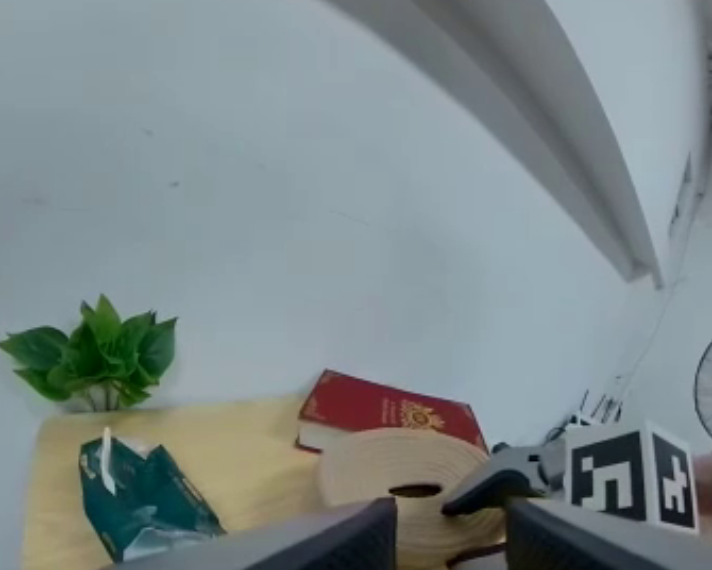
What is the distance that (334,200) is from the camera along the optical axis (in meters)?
0.511

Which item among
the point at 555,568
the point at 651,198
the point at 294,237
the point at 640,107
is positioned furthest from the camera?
the point at 651,198

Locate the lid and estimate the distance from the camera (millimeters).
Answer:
(394, 468), 300 millimeters

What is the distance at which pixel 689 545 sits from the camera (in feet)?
0.101

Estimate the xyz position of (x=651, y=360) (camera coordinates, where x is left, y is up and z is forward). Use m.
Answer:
(-2.309, -0.533, 1.783)

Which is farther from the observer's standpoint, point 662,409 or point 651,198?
point 662,409

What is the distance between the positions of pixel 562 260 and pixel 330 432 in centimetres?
97.8

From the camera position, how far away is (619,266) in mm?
1380

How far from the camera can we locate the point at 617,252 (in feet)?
4.236

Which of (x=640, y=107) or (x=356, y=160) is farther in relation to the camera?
(x=640, y=107)

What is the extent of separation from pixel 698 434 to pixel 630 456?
2.854 metres

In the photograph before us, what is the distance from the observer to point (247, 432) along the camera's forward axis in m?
0.428

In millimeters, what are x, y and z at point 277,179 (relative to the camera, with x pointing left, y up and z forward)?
(111, 145, 460)

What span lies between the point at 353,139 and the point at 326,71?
0.349 ft

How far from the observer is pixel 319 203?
0.499m

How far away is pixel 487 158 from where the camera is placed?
25.54 inches

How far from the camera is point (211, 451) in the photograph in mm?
373

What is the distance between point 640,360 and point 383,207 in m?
2.659
